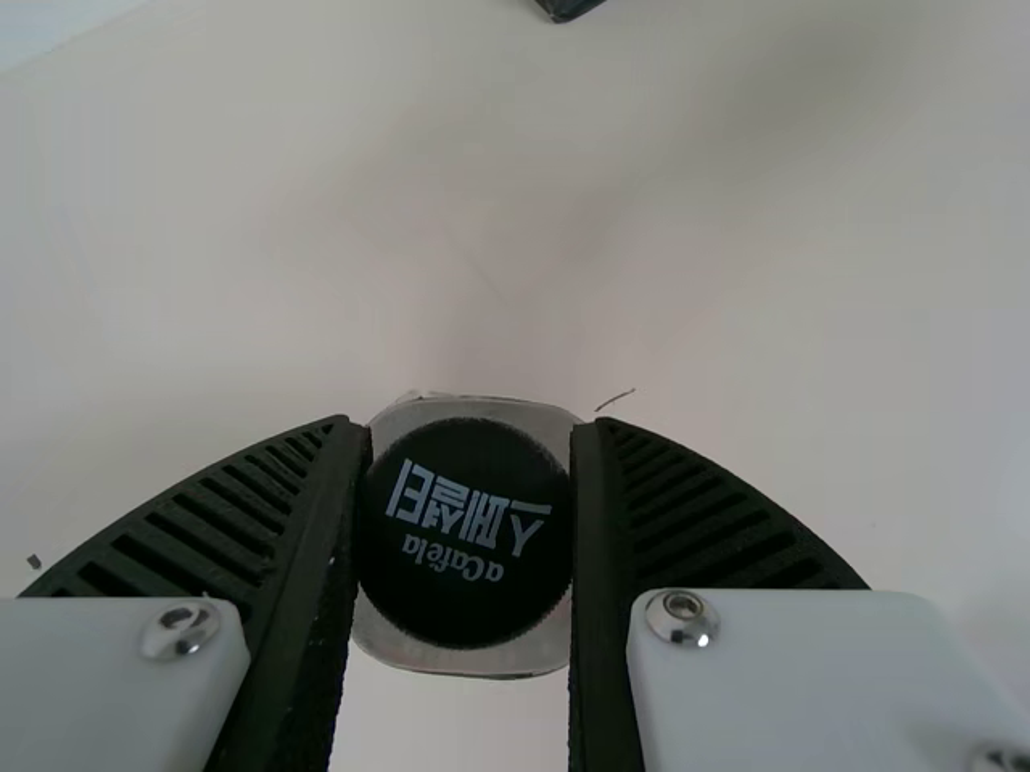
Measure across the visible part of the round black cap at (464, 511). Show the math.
Physical size ≈ 3.8 cm
Endpoints: (464, 418), (464, 647)
Apparent size = 647 − 418 = 229 px
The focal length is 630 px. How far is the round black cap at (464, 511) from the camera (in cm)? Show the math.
Depth = focal length × physical size / apparent size = 630 × 3.8 / 229 = 10.5 cm
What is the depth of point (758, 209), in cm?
32.9
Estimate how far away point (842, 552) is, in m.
0.288
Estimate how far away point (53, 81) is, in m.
0.311
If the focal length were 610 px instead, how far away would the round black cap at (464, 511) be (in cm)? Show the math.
Depth = focal length × physical size / apparent size = 610 × 3.8 / 229 = 10.1 cm
